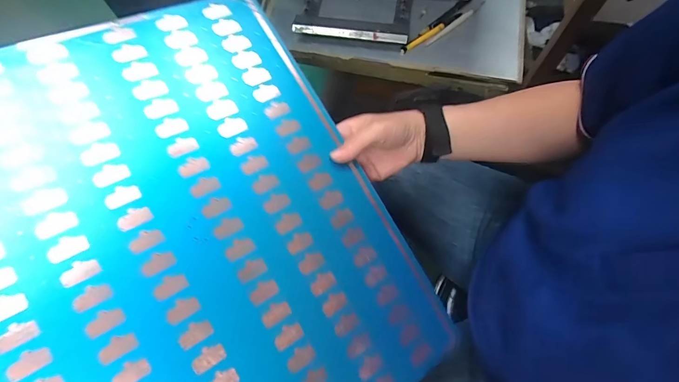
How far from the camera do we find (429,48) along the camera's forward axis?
0.639 metres

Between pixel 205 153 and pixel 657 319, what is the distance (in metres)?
0.352

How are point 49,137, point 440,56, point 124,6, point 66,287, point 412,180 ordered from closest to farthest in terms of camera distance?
point 66,287, point 49,137, point 412,180, point 440,56, point 124,6

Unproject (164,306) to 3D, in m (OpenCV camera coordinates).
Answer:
(-0.140, 0.092, 0.293)

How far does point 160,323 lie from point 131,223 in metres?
0.085

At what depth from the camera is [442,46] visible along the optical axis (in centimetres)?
64.5

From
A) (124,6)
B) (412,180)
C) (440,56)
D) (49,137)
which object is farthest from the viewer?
(124,6)

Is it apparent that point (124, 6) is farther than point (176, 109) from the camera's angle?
Yes

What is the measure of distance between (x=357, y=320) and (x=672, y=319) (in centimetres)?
22.4

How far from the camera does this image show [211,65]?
0.371 metres

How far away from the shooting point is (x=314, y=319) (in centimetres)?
33.0

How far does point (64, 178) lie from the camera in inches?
11.80

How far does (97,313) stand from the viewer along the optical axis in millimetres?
279

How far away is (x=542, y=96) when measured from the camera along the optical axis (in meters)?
0.404

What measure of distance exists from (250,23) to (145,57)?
0.115m

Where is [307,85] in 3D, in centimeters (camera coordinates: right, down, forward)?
(-3.5, -11.5, 40.0)

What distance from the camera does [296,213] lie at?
0.351 meters

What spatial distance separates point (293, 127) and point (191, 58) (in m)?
0.121

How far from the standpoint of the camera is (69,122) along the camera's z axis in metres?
0.314

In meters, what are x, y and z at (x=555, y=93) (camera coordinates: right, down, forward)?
(0.237, -0.107, 0.402)

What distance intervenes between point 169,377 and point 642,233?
0.344 meters

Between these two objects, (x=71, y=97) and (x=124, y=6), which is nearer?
(x=71, y=97)

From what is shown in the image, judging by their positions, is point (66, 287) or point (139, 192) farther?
point (139, 192)
